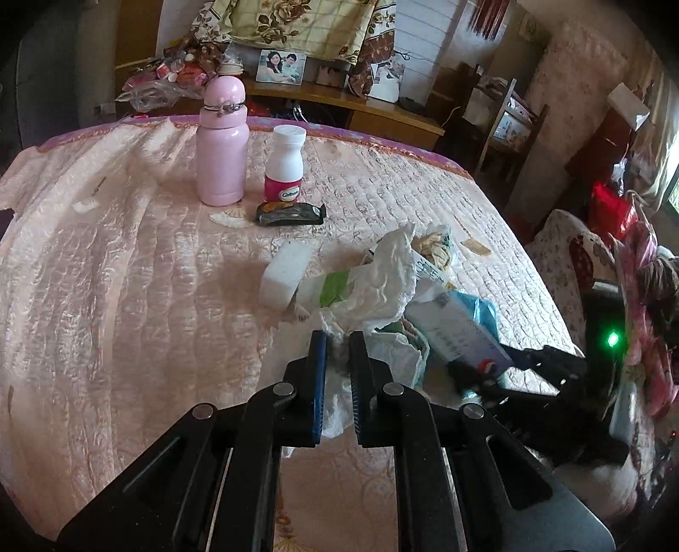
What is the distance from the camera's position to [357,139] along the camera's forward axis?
579 millimetres

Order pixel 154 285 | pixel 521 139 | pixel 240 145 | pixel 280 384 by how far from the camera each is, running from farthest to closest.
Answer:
pixel 521 139
pixel 240 145
pixel 154 285
pixel 280 384

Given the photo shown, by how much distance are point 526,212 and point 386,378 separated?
1.866 metres

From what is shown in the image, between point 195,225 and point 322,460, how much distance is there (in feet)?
0.928

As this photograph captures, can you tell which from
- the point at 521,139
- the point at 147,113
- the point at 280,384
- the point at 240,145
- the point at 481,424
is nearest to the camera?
the point at 481,424

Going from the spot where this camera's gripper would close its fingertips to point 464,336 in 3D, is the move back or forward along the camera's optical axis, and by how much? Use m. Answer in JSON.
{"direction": "forward", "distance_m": 0.070}

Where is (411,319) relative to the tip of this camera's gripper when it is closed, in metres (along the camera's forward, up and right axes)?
(0.094, -0.003, 0.067)

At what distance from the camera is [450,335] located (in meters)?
0.206

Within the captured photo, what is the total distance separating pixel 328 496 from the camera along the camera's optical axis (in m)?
0.144

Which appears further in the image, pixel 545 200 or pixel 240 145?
pixel 545 200

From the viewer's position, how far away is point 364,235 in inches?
13.40

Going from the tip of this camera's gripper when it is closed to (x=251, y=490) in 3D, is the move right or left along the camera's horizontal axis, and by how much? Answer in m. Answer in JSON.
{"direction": "left", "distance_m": 0.018}

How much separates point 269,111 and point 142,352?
138.7 cm

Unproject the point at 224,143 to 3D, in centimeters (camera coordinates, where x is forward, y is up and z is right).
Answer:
(24.7, 15.0, -12.5)

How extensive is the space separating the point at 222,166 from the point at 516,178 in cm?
168.6

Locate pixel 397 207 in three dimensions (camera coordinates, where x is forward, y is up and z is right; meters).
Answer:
(0.411, 0.113, 0.101)

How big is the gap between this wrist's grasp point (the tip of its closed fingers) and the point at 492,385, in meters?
0.129

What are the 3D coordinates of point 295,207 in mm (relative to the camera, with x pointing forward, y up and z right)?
(298, 82, -47)

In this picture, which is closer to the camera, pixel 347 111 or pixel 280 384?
pixel 280 384

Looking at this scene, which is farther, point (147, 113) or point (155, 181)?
point (147, 113)

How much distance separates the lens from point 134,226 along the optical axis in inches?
9.88

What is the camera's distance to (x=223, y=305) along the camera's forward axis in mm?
229

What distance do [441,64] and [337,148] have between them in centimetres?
140.8

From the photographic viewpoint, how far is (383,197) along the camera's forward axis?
0.422 meters

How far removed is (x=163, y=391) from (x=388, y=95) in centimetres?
170.8

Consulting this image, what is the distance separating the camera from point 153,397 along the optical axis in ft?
0.510

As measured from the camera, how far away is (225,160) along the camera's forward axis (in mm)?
264
